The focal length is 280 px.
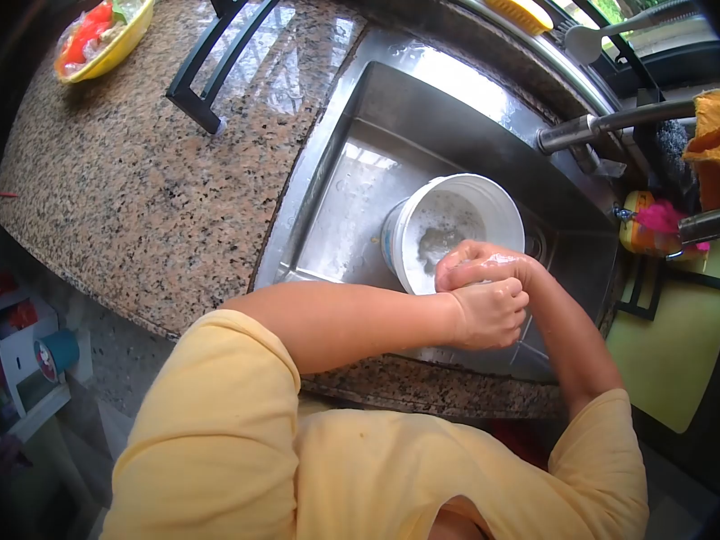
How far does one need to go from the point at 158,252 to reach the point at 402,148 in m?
0.502

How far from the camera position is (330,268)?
53.7 cm

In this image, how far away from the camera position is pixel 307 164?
1.034ft

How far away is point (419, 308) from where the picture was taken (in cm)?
25.0

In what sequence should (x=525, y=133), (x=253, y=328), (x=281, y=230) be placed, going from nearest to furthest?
(x=253, y=328) < (x=281, y=230) < (x=525, y=133)

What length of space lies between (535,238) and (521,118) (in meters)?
0.387

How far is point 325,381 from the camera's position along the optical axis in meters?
0.358

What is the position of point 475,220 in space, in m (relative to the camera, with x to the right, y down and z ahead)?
(0.218, -0.093, 0.485)

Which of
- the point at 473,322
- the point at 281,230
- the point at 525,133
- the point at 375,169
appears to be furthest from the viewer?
the point at 375,169

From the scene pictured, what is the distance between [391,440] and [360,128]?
550 millimetres

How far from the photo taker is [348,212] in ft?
1.737

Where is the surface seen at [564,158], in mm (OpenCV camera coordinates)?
(374, -207, 374)

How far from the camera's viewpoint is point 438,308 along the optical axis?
10.45 inches

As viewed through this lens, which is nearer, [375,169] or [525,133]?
[525,133]

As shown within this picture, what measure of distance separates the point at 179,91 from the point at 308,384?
38.3 cm

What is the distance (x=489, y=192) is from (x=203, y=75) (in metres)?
0.474

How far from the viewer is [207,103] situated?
9.04 inches

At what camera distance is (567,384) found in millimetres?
237

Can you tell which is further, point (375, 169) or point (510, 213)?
point (375, 169)

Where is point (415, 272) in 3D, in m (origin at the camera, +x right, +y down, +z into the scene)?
(0.099, 0.004, 0.482)

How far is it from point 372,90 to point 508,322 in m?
0.410

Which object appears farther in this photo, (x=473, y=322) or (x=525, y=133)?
(x=525, y=133)

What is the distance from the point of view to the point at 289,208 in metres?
0.321
